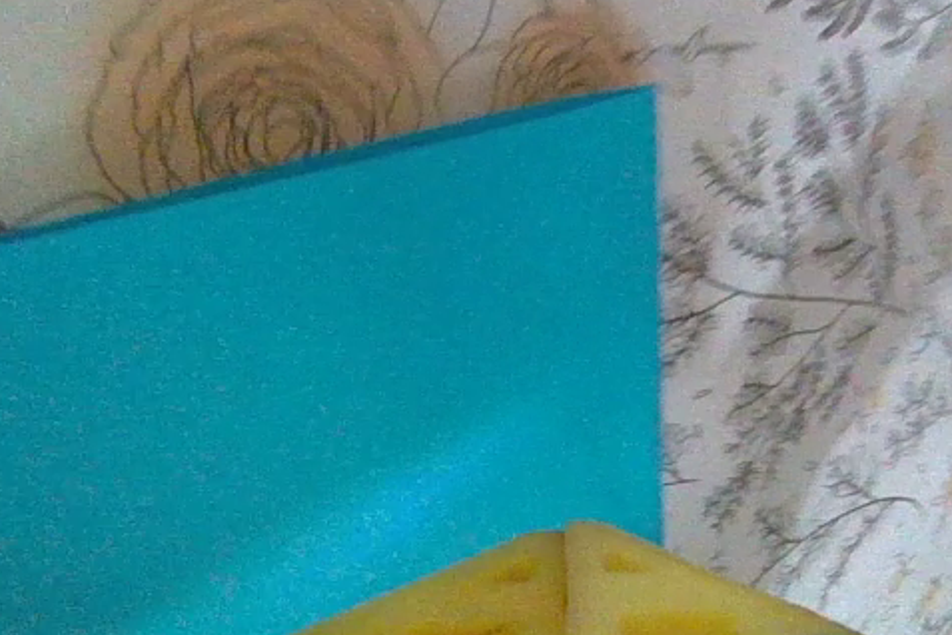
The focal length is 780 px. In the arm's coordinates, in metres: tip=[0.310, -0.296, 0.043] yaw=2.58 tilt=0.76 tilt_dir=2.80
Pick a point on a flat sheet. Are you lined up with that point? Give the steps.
Flat sheet: pixel (306, 378)
Where the gripper would land, going straight down: (458, 490)
Error right in the picture ~ -0.020 m
Error up in the picture ~ 0.024 m
Picture right, in the arm's axes = (cos(yaw), sin(yaw)) = (cos(2.58), sin(2.58)) = (-0.846, 0.533)
Picture up, in the arm's axes = (-sin(yaw), cos(yaw)) = (-0.533, -0.846)
Move = error right * picture right + error up * picture up = -0.020 * (-0.846, 0.533) + 0.024 * (-0.533, -0.846) = (0.004, -0.031) m
Target = tip + move = (0.310, -0.296) + (0.004, -0.031) = (0.314, -0.327) m
Distance to move = sqrt(0.004**2 + (-0.031)**2) = 0.031 m
Lined up (within 0.02 m)? 0.031 >= 0.02, so no
